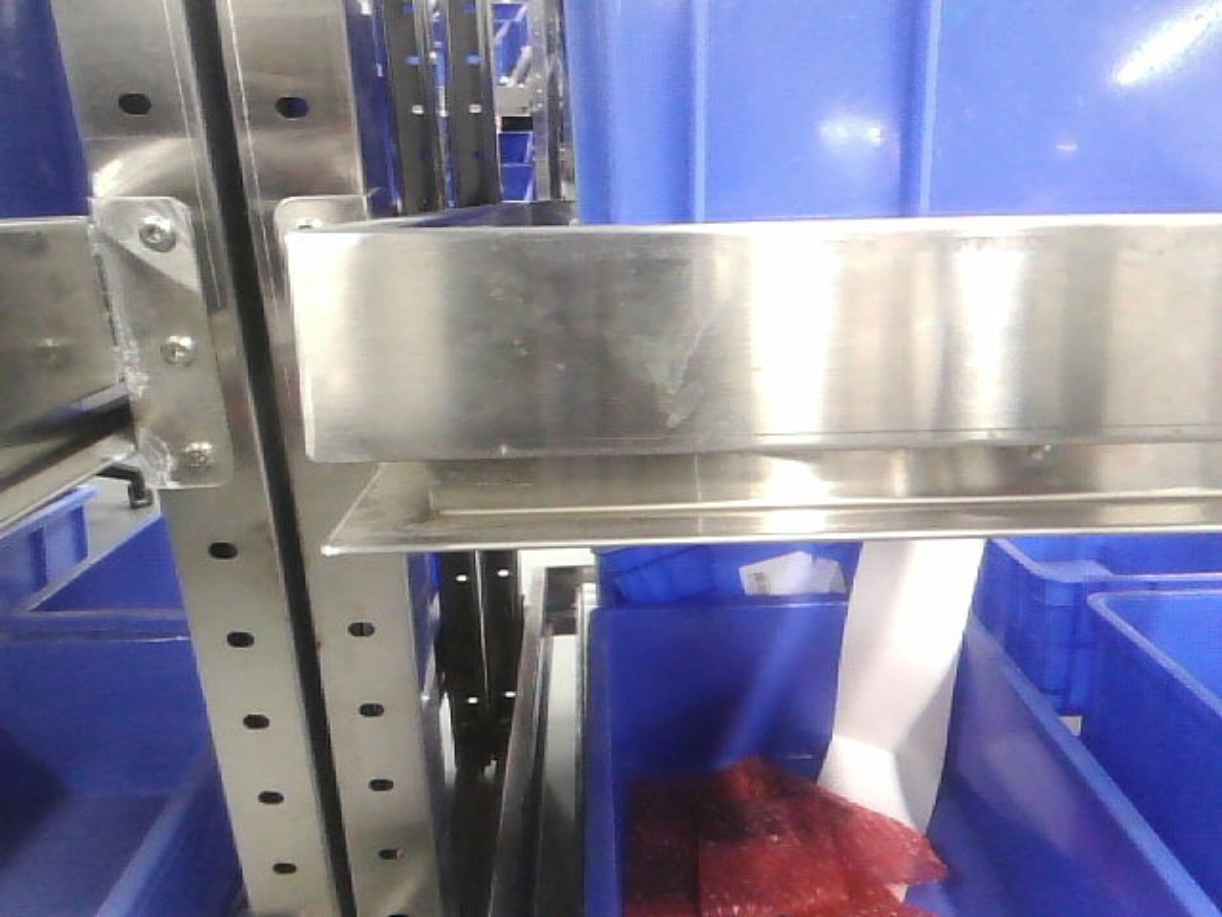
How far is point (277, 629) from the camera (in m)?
0.458
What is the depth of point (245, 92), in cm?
37.3
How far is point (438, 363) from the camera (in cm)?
28.1
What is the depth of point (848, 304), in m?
0.280
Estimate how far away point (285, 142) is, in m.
0.382
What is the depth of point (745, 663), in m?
0.910
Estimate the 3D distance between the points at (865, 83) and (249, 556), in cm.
33.5
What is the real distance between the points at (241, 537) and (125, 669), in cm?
55.0
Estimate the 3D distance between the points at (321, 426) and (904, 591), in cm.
70.5
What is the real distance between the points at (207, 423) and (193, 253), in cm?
7.4
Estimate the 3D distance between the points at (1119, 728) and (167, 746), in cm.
91.5
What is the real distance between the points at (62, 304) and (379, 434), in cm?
19.9
